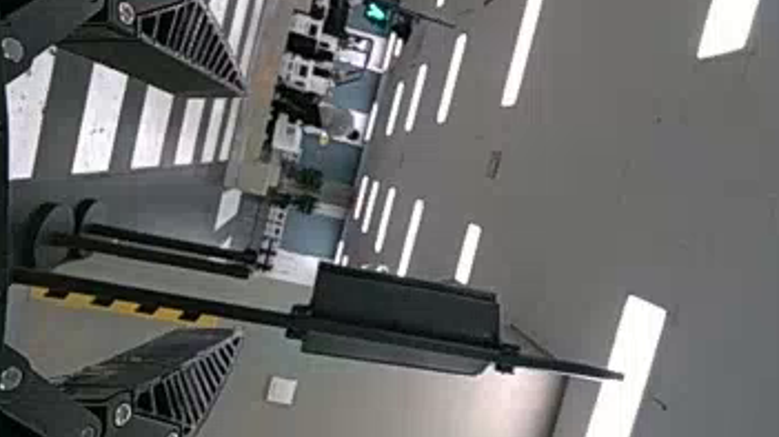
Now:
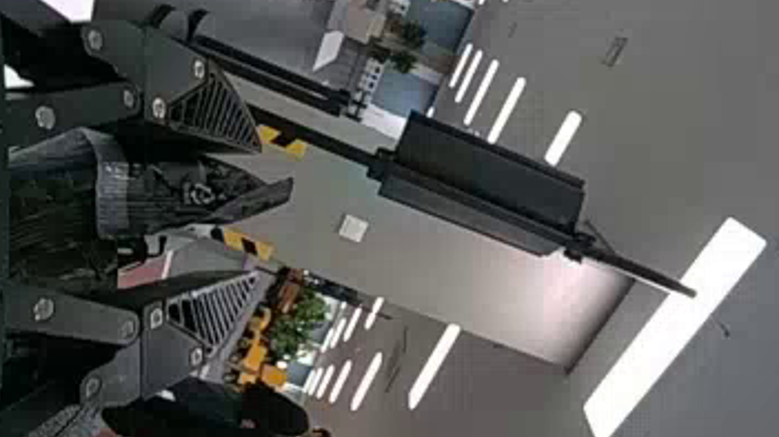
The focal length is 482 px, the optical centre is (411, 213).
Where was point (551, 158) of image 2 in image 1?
[462, 273]
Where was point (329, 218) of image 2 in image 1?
[254, 386]
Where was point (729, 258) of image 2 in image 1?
[641, 334]
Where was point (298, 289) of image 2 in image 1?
out of view
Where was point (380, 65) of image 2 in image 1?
[283, 210]
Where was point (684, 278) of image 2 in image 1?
[610, 364]
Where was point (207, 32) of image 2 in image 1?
[95, 219]
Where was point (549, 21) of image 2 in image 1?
[431, 147]
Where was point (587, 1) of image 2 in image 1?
[458, 126]
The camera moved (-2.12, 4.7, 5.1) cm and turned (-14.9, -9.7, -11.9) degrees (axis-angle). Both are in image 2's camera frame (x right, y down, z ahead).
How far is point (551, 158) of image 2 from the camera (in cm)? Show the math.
In image 1: (462, 273)
Lens distortion: small
Corrected for the turn = (462, 273) rotated by (14.9, 9.7, 11.9) degrees = (546, 166)
Shift in y = 166 - 158 = 8 px, too small to triangulate
Estimated depth ≈ 438.7 cm
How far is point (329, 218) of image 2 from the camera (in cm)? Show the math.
In image 1: (254, 386)
Lens distortion: small
Corrected for the turn = (254, 386) rotated by (14.9, 9.7, 11.9) degrees = (329, 226)
Shift in y = 226 - 218 = 8 px, too small to triangulate
Estimated depth ≈ 250.0 cm
